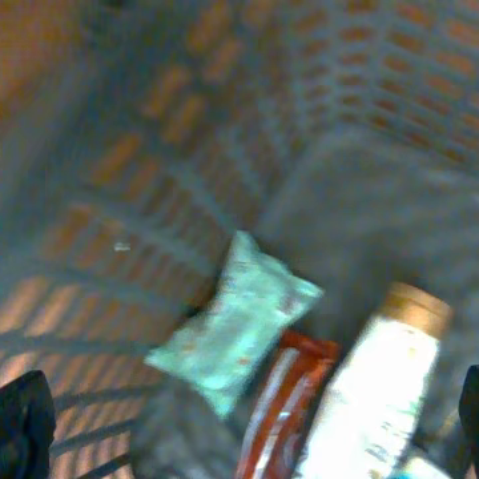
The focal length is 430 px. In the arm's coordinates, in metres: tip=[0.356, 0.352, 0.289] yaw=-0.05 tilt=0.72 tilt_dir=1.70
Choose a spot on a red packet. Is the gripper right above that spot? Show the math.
Red packet: at (306, 357)
Where the gripper would land: (304, 364)
Error right in the image ≈ 0.002 m
Error up in the image ≈ 0.005 m
Image right, in the arm's axes = (cos(yaw), sin(yaw)) = (cos(-0.05), sin(-0.05)) = (0.999, -0.050)
Image up, in the arm's axes = (-sin(yaw), cos(yaw)) = (0.050, 0.999)
Move = error right × image right + error up × image up = 0.002 × (0.999, -0.050) + 0.005 × (0.050, 0.999) = (0.002, 0.005) m
Target = tip + move = (0.356, 0.352) + (0.002, 0.005) = (0.358, 0.357) m
Distance to move = √(0.002² + 0.005²) = 0.005 m
Lined up (within 0.02 m)? 0.005 < 0.02, so yes
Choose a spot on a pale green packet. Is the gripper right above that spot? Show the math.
Pale green packet: at (214, 350)
Where the gripper would land: (304, 364)
Error right in the image ≈ -0.064 m
Error up in the image ≈ 0.009 m
Image right, in the arm's axes = (cos(yaw), sin(yaw)) = (cos(-0.05), sin(-0.05)) = (0.999, -0.050)
Image up, in the arm's axes = (-sin(yaw), cos(yaw)) = (0.050, 0.999)
Move = error right × image right + error up × image up = -0.064 × (0.999, -0.050) + 0.009 × (0.050, 0.999) = (-0.063, 0.012) m
Target = tip + move = (0.356, 0.352) + (-0.063, 0.012) = (0.293, 0.364) m
Distance to move = √((-0.063)² + 0.012²) = 0.064 m
Lined up (within 0.02 m)? 0.064 ≥ 0.02, so no
